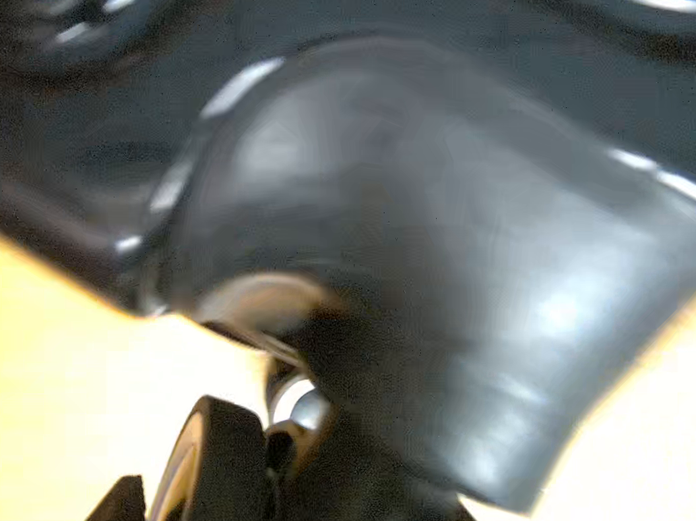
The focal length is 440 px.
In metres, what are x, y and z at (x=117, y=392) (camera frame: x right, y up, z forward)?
(-0.145, -0.078, 0.259)

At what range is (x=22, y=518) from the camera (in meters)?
0.250

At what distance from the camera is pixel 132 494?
0.070 meters

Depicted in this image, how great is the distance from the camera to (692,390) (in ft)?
1.072

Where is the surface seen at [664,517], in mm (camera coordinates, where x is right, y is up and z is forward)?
(188, -147, 324)

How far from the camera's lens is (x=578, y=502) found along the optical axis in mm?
314

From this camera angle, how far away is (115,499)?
69 millimetres

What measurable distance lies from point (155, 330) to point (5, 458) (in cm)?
12.2

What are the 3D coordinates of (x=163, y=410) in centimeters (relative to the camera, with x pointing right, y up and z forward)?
(-11.7, -8.8, 26.5)

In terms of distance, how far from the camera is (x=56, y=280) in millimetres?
250

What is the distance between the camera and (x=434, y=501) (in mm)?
69

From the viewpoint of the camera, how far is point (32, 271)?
24.7 centimetres

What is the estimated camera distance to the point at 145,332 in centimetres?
26.2
